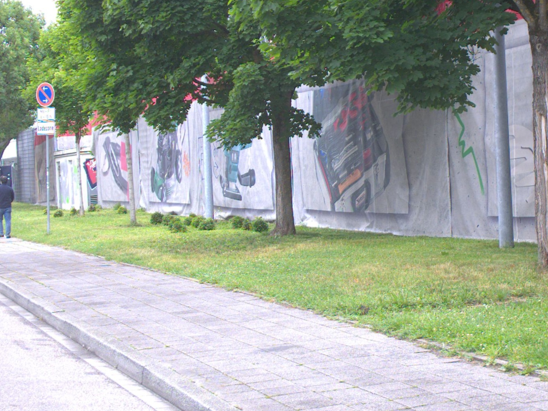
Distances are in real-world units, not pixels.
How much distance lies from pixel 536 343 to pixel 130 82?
14.9 metres

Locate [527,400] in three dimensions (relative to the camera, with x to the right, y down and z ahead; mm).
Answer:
(1572, 1202, 8475)

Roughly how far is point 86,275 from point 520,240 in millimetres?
6633

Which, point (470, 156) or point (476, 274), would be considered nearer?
point (476, 274)

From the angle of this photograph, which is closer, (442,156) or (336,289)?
(336,289)

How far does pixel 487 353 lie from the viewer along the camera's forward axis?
1017 centimetres

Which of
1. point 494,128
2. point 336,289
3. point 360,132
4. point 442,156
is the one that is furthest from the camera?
point 360,132

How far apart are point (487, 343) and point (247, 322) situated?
3.68 meters

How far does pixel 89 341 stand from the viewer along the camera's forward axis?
44.4 ft

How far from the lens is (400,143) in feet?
82.3

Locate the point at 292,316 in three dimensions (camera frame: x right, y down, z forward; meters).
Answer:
(0.18, 1.10, 13.78)

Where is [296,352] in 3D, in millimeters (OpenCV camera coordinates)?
(184, 1200, 11287)

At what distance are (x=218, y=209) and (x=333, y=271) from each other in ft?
57.3

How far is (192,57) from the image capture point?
23.5 metres

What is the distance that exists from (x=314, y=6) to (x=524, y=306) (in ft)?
15.2

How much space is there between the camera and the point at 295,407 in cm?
887

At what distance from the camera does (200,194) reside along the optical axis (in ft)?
132

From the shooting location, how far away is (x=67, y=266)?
23.5 meters

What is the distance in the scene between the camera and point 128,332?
44.4 feet

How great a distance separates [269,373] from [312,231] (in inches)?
606

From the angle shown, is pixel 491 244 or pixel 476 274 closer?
pixel 476 274

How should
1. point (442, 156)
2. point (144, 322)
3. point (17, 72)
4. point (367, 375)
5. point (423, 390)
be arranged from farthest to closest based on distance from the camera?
point (17, 72), point (442, 156), point (144, 322), point (367, 375), point (423, 390)

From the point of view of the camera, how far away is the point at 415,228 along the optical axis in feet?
81.3
